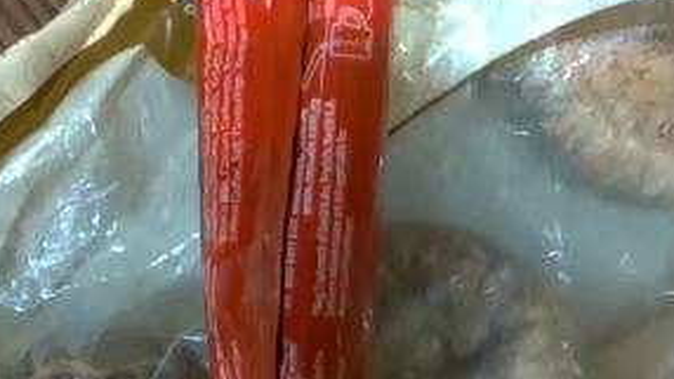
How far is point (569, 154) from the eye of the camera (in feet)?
0.337

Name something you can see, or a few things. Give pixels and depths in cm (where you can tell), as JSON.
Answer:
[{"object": "thin red stick packet", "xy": [281, 123], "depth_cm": 9.3}, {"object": "clear-windowed brown PanTree snack bag", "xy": [670, 217]}]

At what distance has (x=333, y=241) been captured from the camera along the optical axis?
9.2cm

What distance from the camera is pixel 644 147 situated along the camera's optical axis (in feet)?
0.330

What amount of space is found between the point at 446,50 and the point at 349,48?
1.7cm

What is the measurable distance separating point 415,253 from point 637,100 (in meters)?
0.035

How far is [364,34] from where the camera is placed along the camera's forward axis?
3.68 inches

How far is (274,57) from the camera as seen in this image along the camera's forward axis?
0.093 metres

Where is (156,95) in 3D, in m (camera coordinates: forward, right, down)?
(0.112, -0.026, -0.014)

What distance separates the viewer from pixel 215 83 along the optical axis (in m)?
0.095

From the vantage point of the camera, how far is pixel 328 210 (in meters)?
0.092

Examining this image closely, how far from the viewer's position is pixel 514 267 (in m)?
0.103

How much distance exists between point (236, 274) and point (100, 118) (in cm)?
3.8

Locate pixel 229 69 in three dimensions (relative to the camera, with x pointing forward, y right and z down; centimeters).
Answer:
(9.3, -1.3, -1.4)
